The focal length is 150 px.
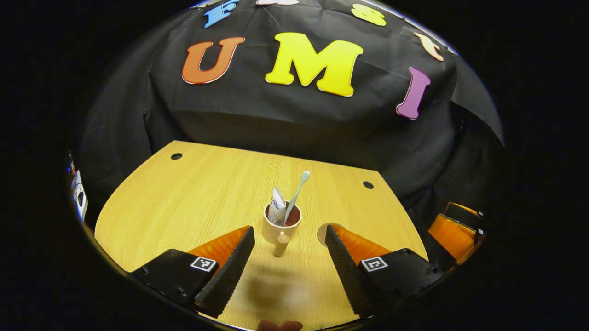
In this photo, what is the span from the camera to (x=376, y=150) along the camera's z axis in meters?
0.591

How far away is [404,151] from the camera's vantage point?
546mm

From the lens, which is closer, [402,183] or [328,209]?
[328,209]

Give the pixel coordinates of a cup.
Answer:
(281, 225)

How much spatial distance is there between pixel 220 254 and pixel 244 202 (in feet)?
0.939

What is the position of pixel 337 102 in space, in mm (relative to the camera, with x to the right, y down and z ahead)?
(168, -284, 483)

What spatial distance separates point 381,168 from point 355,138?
0.769 feet

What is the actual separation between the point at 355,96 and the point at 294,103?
0.235 meters

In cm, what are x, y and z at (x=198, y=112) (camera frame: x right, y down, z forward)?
(-40.2, -27.1, 48.6)

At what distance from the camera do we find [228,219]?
299 millimetres

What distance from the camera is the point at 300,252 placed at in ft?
0.862

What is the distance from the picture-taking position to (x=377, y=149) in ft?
1.928

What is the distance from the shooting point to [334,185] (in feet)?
1.653

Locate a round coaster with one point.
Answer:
(323, 232)

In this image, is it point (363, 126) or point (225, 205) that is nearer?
point (225, 205)

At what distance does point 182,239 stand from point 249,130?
19.28 inches

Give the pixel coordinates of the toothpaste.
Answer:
(276,206)

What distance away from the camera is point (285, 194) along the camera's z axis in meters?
0.417

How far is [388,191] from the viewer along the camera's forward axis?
52.7 cm
